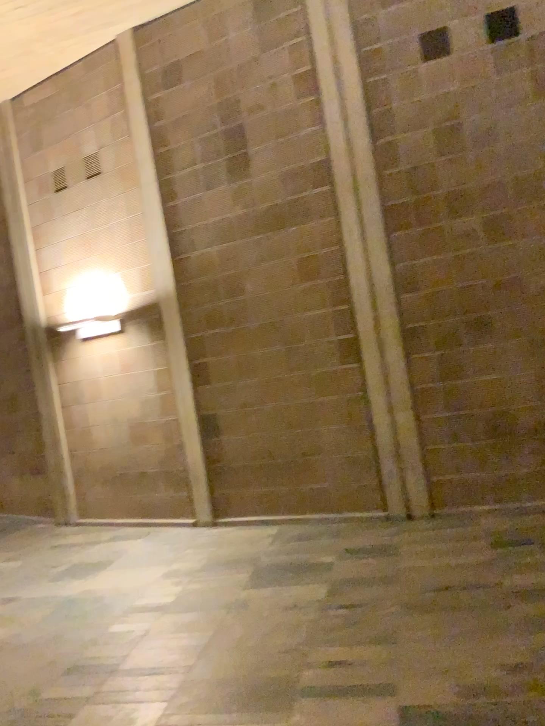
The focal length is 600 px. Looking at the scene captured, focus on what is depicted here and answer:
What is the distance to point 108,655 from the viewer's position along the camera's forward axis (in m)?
3.35

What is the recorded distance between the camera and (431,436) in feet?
16.1

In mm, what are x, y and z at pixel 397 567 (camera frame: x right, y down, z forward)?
(829, 1395, 3961)

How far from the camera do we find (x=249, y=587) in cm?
401

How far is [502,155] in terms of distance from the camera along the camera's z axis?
465 centimetres

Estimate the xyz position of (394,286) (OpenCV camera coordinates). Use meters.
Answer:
(1.01, -0.56, 4.92)

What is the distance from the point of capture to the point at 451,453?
16.0ft

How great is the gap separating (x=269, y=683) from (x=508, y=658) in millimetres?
1083

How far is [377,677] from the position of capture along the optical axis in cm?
269

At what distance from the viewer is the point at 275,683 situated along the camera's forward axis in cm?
278

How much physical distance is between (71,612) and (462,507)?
9.99 feet

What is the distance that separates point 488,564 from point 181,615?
1.93 m

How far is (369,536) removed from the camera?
4.69 meters

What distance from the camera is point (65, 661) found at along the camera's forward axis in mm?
3371

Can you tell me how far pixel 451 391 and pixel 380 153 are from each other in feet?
6.66

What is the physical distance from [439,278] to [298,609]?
275 cm

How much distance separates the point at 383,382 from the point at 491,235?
144 cm

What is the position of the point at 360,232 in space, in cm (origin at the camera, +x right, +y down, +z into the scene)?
(74, -101, 498)
